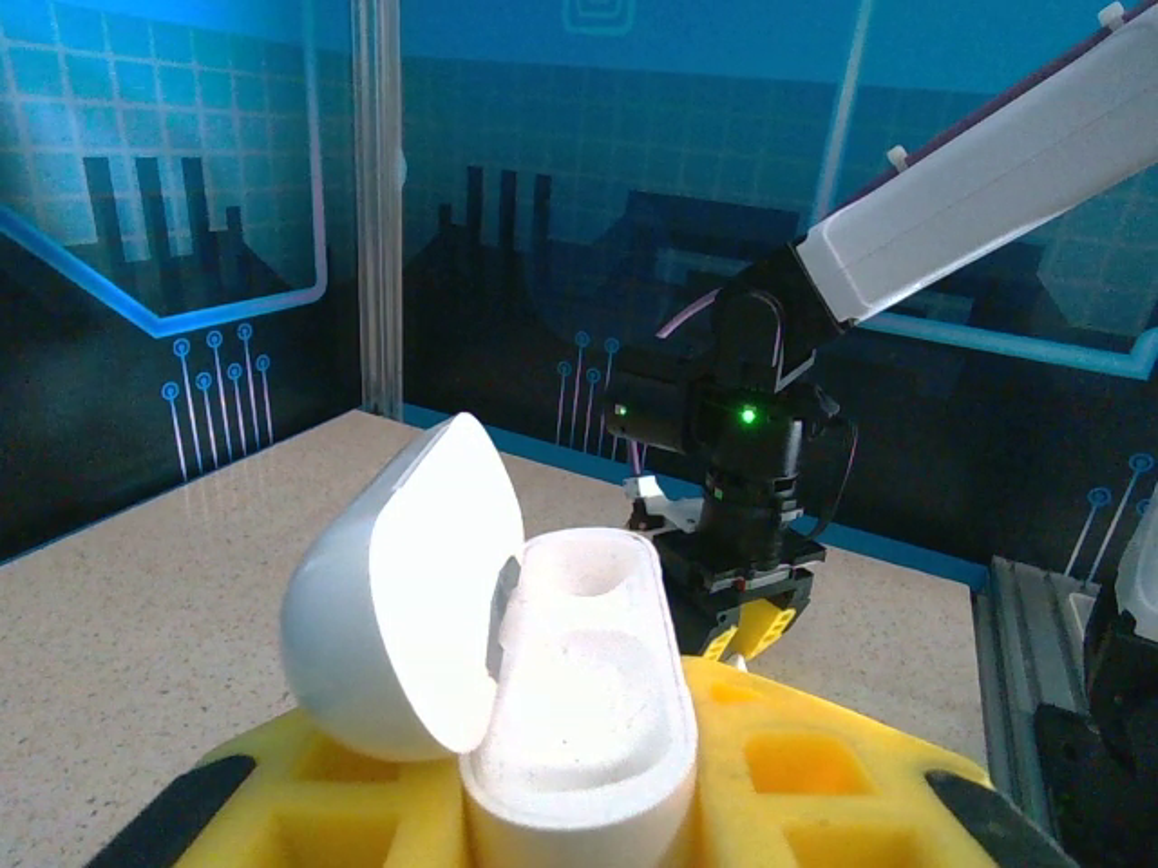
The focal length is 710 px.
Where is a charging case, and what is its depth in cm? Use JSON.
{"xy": [588, 726], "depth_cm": 6.5}
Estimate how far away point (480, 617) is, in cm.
7.2
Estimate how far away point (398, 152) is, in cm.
80.9
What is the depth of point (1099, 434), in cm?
60.6
